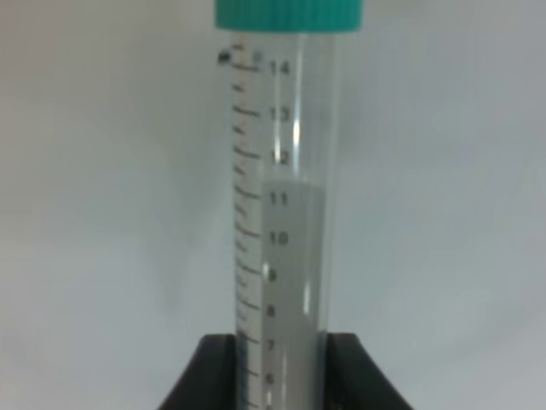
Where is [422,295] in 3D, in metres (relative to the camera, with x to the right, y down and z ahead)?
(0.053, 0.032, 0.227)

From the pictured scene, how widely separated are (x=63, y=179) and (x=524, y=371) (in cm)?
15.7

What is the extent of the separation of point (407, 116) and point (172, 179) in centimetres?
8.1

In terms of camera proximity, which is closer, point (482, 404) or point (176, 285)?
point (482, 404)

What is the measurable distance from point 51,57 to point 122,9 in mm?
27

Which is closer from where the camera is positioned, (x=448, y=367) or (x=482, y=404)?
(x=482, y=404)

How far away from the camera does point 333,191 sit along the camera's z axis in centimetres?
21.0

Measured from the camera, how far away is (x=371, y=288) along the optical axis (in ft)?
0.738

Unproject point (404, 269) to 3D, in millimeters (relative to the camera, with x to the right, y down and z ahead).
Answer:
(46, 23, 225)

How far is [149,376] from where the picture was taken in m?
0.224

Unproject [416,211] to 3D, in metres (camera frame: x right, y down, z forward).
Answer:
(0.049, 0.002, 0.221)

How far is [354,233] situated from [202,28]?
0.085 meters

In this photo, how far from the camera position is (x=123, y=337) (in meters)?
0.221

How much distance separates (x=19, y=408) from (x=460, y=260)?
0.566 feet

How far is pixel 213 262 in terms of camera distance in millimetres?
219

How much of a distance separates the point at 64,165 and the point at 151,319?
6.1 centimetres

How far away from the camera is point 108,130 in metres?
0.208

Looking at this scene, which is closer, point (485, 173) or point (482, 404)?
point (482, 404)

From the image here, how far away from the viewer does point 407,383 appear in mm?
232

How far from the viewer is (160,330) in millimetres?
222

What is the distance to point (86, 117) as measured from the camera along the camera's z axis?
20.7 cm
